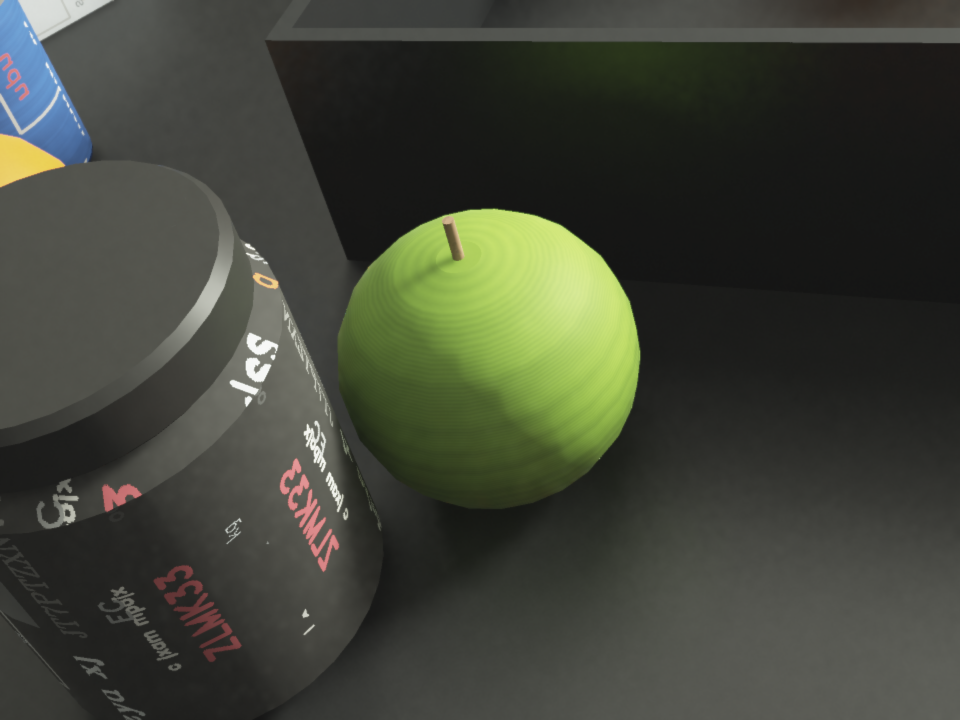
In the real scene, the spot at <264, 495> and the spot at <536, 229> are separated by 84 mm, point to point.
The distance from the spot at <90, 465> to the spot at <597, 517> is 123 mm.
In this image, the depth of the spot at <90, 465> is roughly 209 mm.
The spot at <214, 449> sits 219 mm from the camera.
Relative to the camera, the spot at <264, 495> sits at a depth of 234 mm.
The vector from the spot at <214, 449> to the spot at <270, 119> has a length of 232 mm.
